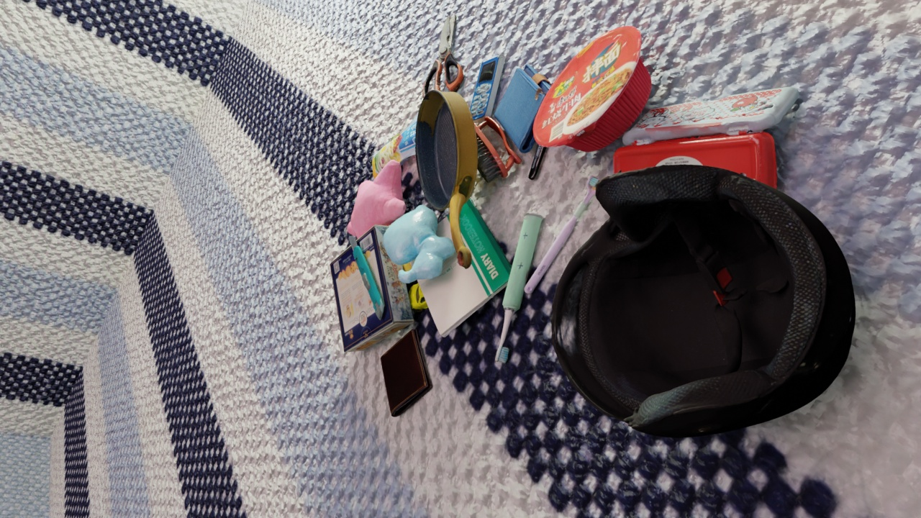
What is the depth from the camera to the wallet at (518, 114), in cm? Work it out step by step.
Opposite edges: (530, 66), (511, 141)
Physical size across the view ≈ 12.2 cm
Size in the image = sqrt((530 - 511)^2 + (141 - 66)^2) = 77 px
Focal length ≈ 660 px
Distance from the camera = focal length * physical size / size in the image = 660 * 12.2 / 77 = 104.6 cm
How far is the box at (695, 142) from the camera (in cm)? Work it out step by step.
Opposite edges: (613, 153), (777, 170)
Physical size across the view ≈ 19.2 cm
Size in the image = sqrt((777 - 613)^2 + (170 - 153)^2) = 165 px
Distance from the camera = focal length * physical size / size in the image = 660 * 19.2 / 165 = 76.8 cm
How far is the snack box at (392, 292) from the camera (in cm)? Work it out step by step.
Opposite edges: (356, 239), (380, 340)
Physical size across the view ≈ 18.8 cm
Size in the image = sqrt((380 - 356)^2 + (340 - 239)^2) = 104 px
Distance from the camera = focal length * physical size / size in the image = 660 * 18.8 / 104 = 119.3 cm
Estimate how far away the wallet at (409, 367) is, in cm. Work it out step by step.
Opposite edges: (415, 329), (393, 416)
Physical size across the view ≈ 15.1 cm
Size in the image = sqrt((415 - 393)^2 + (416 - 329)^2) = 90 px
Distance from the camera = focal length * physical size / size in the image = 660 * 15.1 / 90 = 110.7 cm
